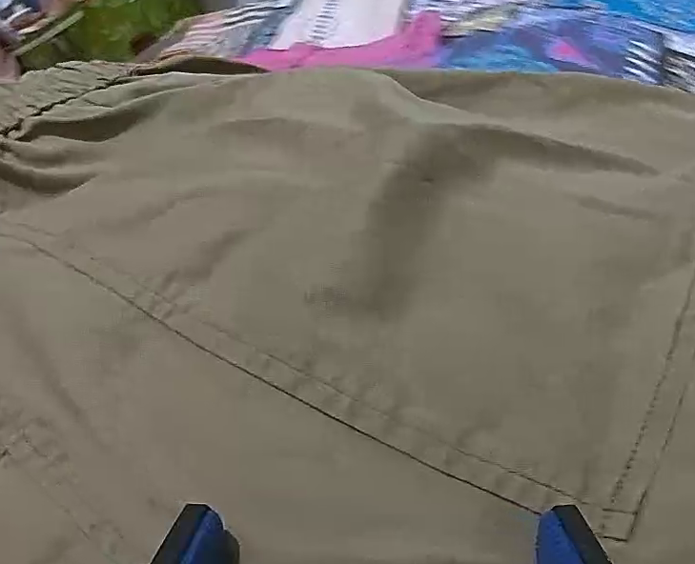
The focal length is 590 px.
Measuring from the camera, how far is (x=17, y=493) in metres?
0.116

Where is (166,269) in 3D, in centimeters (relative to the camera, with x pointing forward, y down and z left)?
(16.1, -0.5, 5.1)

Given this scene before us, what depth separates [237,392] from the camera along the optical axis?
0.133 metres

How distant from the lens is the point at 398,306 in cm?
14.7

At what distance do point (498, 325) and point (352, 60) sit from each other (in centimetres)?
48.8

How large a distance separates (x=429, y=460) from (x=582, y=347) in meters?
0.048

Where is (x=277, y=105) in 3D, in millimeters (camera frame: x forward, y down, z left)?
(218, -68, 27)

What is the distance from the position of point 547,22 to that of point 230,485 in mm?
363

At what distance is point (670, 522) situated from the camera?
10.0cm

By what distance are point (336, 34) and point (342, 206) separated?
55.8cm

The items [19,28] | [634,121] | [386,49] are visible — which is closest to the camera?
[634,121]

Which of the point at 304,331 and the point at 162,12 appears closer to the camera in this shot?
the point at 304,331

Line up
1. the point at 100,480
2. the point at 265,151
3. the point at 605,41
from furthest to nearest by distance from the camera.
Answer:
the point at 605,41 > the point at 265,151 > the point at 100,480

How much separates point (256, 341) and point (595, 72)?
260 millimetres

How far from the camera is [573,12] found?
38.1 centimetres

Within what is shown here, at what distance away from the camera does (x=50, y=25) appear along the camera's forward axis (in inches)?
56.77

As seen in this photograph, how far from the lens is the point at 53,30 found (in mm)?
1447

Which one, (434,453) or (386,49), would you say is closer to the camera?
(434,453)

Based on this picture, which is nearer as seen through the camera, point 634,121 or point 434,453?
point 434,453

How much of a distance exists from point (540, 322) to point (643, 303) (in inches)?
1.22

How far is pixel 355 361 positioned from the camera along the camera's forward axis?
0.137 m

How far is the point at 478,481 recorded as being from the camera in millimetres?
114

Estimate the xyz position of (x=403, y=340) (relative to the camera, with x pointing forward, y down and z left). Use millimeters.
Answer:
(140, 14, -13)
